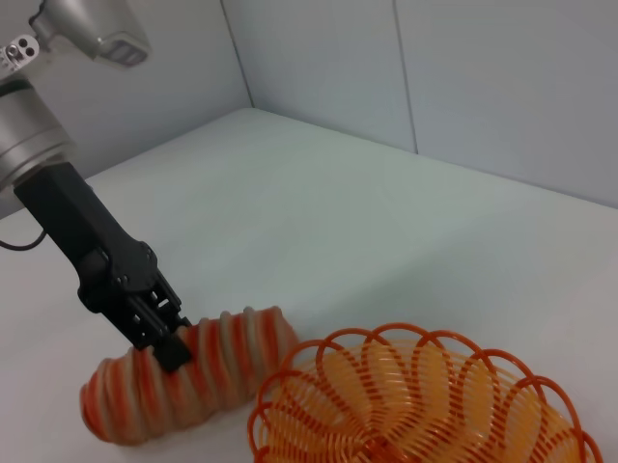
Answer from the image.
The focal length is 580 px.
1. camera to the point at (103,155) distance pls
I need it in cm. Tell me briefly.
Estimated at 89.0 centimeters.
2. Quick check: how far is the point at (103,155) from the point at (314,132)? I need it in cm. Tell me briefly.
Looks like 33.5 centimeters.
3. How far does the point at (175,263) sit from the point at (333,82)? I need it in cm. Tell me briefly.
30.7 centimeters or so.
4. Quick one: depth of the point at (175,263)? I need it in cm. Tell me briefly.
Somewhere near 58.0 centimeters.
